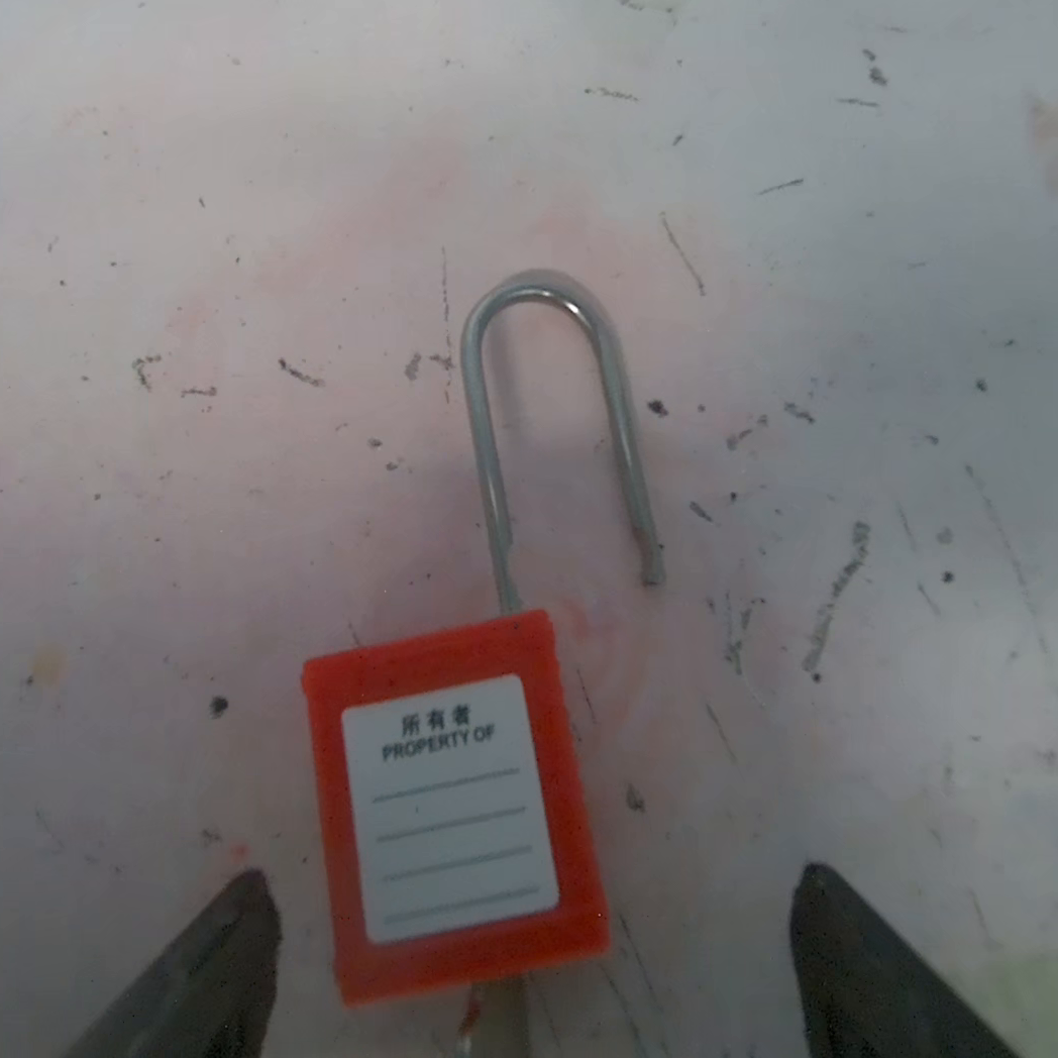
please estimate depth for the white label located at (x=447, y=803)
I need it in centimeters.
9.9 cm
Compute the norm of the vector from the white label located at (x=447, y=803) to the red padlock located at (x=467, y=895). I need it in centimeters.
1.2 cm
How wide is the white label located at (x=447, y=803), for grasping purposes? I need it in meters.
0.027 m
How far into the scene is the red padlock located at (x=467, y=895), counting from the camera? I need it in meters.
0.097 m
